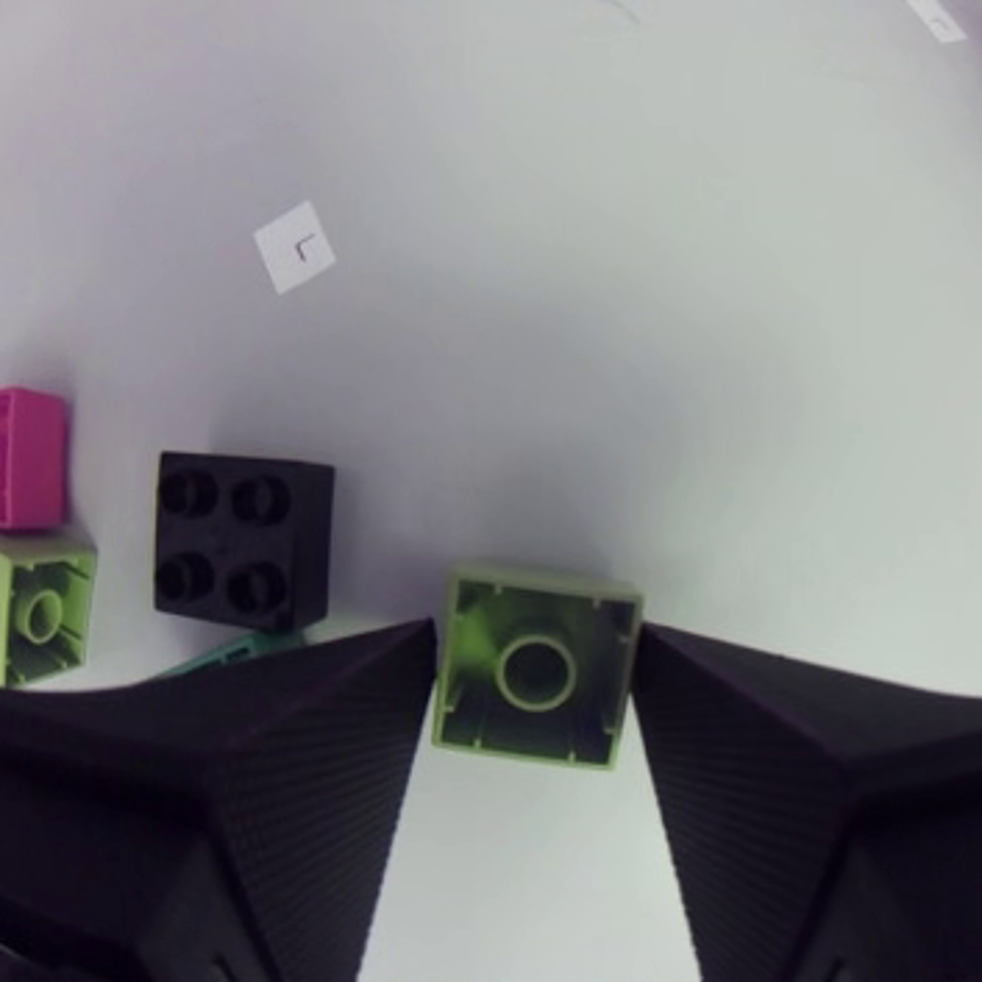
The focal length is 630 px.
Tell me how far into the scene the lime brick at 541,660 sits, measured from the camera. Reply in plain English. Somewhere near 120 millimeters.
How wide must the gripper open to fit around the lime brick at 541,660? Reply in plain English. 36 millimeters wide.
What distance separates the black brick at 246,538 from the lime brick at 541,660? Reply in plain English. I'd say 61 millimeters.
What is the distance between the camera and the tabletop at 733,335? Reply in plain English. It's roughly 125 millimeters from the lens.
